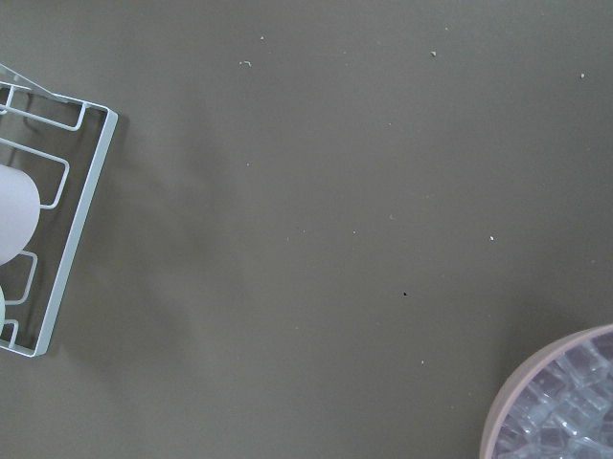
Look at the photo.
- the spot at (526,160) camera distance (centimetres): 35.5
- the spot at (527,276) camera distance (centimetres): 34.7
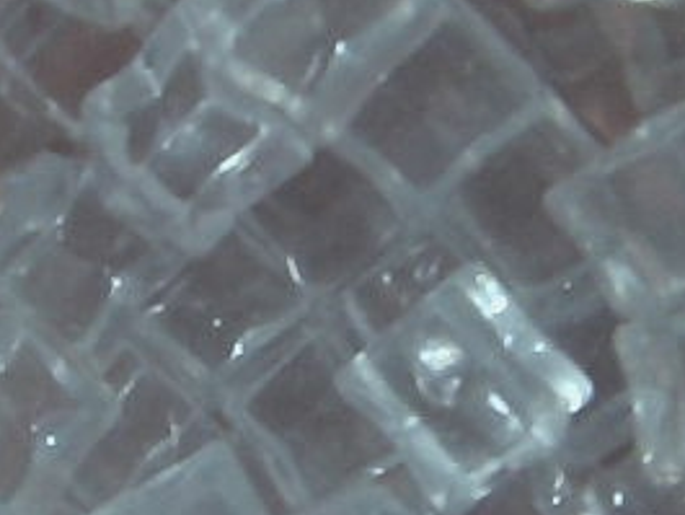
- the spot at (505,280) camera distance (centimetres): 17.4
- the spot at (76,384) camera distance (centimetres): 16.6
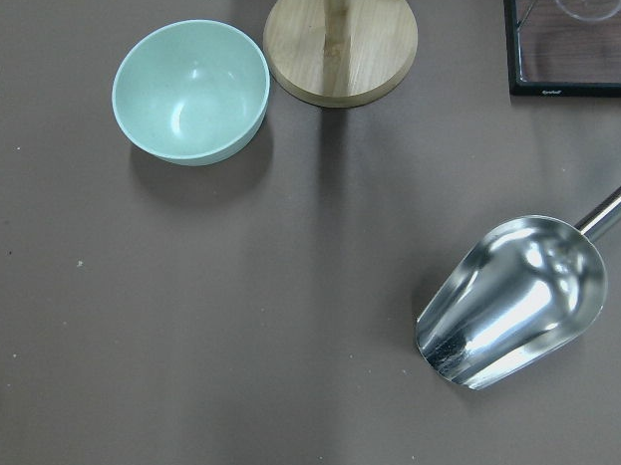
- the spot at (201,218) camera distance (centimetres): 41.5
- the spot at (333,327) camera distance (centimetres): 38.3
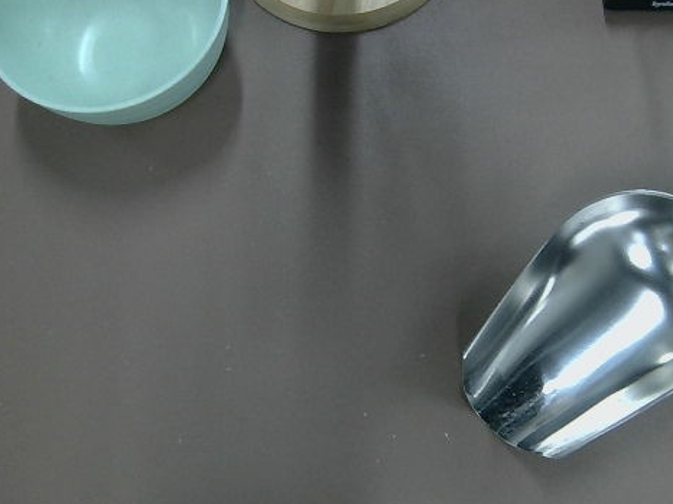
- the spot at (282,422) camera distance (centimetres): 35.6
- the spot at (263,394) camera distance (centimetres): 36.1
